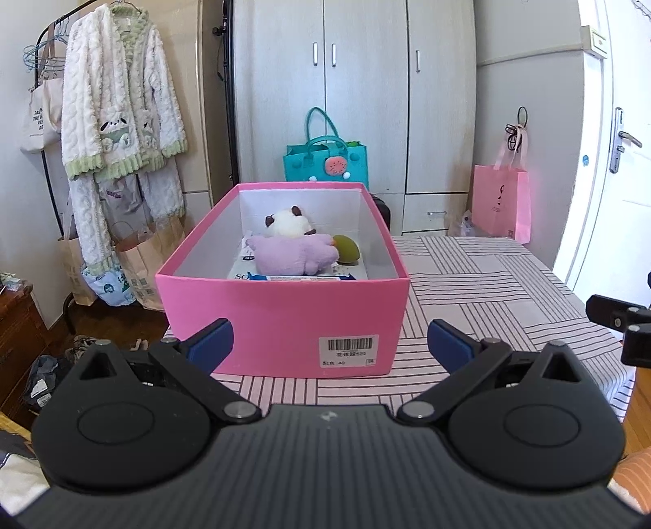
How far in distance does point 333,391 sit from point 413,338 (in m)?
0.113

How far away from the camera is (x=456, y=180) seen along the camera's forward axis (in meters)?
1.328

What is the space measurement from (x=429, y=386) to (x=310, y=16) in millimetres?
1256

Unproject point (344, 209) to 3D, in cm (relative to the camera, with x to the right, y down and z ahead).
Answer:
(2.6, -6.7, 48.6)

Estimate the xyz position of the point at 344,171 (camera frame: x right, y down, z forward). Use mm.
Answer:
(60, -281, 1052)

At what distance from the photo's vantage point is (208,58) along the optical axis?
1095mm

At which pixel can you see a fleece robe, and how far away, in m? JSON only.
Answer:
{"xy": [118, 102], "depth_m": 0.730}

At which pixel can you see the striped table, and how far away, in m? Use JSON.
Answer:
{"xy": [488, 293], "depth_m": 0.389}

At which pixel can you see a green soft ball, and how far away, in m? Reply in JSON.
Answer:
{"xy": [347, 249], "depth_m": 0.443}

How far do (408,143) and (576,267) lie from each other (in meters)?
0.849

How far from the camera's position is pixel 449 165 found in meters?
1.287

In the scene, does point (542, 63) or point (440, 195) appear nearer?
point (542, 63)

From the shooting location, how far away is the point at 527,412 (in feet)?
0.157

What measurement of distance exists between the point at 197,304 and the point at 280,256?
0.485ft

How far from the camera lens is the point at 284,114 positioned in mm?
1103

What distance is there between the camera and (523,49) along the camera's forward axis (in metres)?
0.767

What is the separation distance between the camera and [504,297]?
0.377m

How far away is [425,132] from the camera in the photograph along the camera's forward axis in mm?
1206

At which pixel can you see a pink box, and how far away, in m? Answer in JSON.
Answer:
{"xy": [281, 313], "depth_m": 0.227}

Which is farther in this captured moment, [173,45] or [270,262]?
[173,45]

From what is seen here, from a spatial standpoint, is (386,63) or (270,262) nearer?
(270,262)
